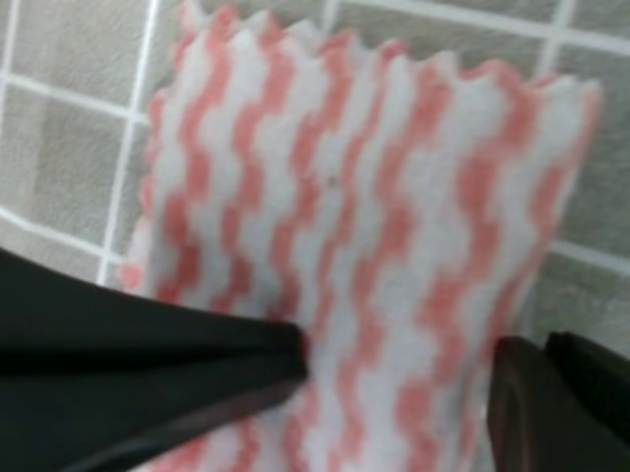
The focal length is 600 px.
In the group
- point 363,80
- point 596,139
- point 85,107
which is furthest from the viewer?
point 85,107

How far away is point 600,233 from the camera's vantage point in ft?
0.386

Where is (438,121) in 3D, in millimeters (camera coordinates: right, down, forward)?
(29, -29, 129)

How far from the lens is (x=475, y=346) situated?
13.0cm

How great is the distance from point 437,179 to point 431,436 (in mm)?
57

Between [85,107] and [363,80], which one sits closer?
[363,80]

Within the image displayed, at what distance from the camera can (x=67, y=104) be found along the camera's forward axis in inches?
6.52

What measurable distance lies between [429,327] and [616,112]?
0.056m

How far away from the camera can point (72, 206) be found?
17.0 cm

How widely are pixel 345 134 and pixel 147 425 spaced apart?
8.0 centimetres

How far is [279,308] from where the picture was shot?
0.146m

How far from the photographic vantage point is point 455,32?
0.123 m

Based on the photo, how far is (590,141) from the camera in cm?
11.7

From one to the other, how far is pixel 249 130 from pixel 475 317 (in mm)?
70

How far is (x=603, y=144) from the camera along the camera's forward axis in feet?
0.379

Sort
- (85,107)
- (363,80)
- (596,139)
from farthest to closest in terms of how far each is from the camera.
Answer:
(85,107)
(363,80)
(596,139)

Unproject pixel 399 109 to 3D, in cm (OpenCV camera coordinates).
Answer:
(2.1, -3.2, 13.3)

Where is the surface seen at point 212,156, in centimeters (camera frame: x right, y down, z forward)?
(-2.3, -2.5, 15.3)

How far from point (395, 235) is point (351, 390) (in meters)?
0.037

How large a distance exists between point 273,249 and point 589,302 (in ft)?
0.230

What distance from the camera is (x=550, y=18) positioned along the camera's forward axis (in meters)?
0.116

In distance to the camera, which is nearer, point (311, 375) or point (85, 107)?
point (311, 375)

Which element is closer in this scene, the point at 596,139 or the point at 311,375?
the point at 596,139
